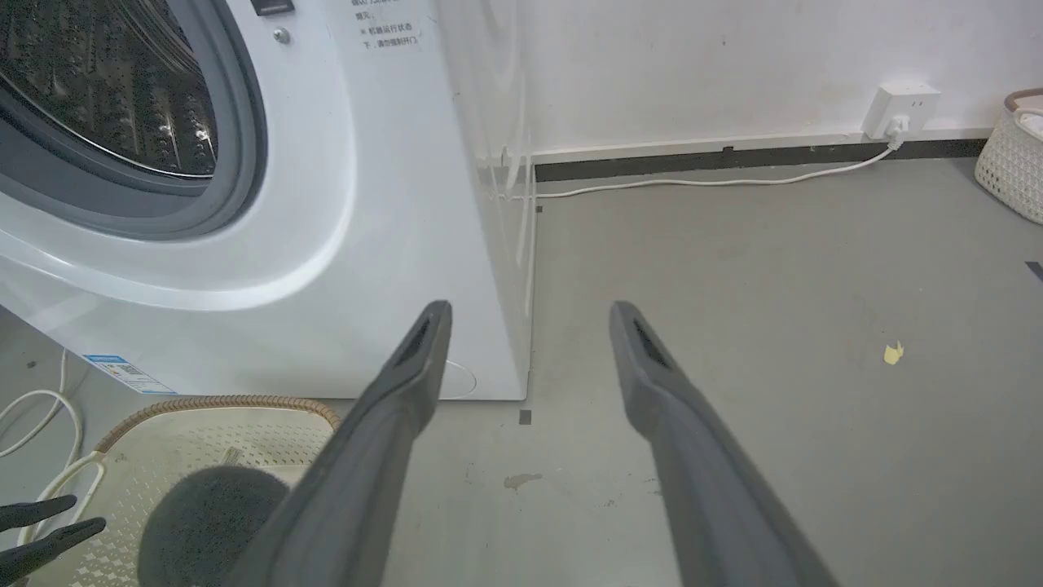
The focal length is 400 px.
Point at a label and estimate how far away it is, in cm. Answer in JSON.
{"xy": [389, 21], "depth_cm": 20.3}
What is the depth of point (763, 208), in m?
0.74
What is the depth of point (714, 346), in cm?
57.2
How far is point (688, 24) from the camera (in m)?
0.65
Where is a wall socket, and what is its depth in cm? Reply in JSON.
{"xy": [903, 99], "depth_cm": 68.0}
